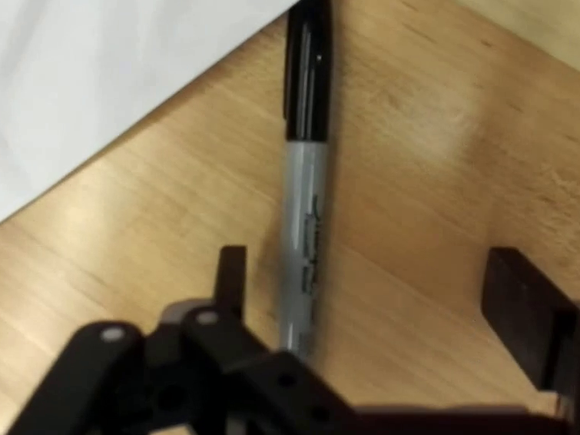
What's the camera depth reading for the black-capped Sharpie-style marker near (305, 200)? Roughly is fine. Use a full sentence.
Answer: From the lens, the black-capped Sharpie-style marker near (305, 200) is about 17 cm away.
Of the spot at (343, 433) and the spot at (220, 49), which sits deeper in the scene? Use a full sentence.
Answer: Out of the spot at (343, 433) and the spot at (220, 49), the one further from the camera is the spot at (220, 49).
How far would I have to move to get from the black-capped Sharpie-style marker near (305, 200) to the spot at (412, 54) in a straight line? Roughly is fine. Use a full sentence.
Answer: The distance from the black-capped Sharpie-style marker near (305, 200) to the spot at (412, 54) is 6 cm.
